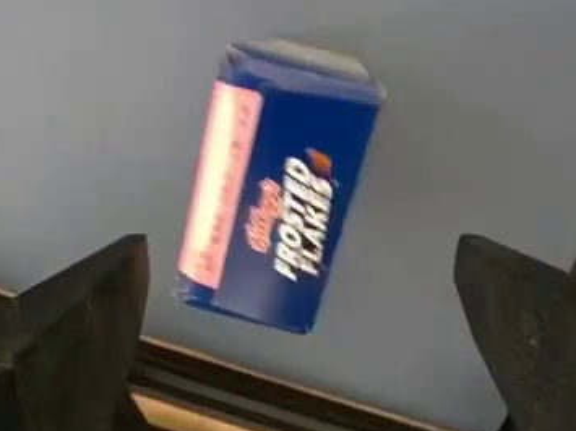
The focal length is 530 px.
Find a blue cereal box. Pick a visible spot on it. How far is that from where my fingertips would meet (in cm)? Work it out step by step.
Where the fingertips would meet: at (305, 257), depth ≈ 11.0 cm
Blue cereal box: at (296, 96), depth ≈ 12.9 cm
Ahead = object depth - fingertip depth = 12.9 - 11.0 = 1.9 cm
Right of the fingertips ≈ 0.0 cm
Down from the fingertips ≈ -3.6 cm
Straight-line distance = sqrt(ahead^2 + right^2 + down^2) = sqrt(1.9^2 + 0.0^2 + (-3.6)^2) = 4.1 cm
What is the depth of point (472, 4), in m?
0.23
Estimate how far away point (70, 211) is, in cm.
28.3
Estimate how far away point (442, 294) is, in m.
0.27
